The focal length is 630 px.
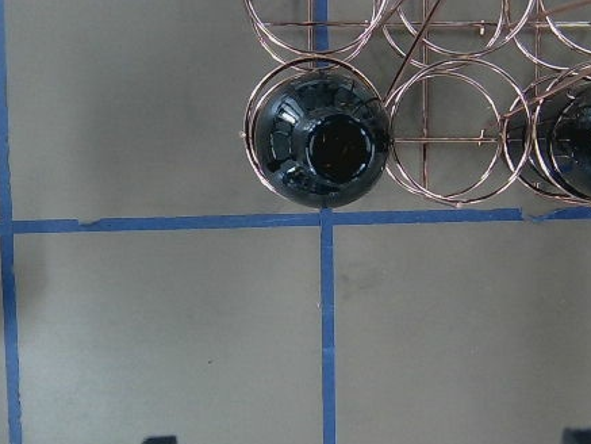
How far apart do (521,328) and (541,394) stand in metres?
0.057

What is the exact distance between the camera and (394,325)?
1.608 feet

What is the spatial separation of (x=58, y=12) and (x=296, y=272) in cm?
26.6

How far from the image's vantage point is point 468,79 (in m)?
0.442

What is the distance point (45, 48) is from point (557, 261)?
0.427 metres

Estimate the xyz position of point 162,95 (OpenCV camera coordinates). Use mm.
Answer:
(-100, -96, 479)

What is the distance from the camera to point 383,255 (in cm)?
48.6

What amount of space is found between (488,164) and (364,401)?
21.0 cm

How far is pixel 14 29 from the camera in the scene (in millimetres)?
476

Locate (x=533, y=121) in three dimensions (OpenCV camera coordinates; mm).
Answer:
(148, -63, 382)

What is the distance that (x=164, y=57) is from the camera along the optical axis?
47.6 centimetres

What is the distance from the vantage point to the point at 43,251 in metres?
0.489

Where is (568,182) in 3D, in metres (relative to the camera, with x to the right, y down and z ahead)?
(0.158, -0.023, 0.353)

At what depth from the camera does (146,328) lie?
493mm

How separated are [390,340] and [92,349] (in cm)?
23.2

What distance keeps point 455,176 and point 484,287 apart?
0.298 feet

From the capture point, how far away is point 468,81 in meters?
0.442

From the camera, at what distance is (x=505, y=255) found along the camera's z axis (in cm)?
48.5
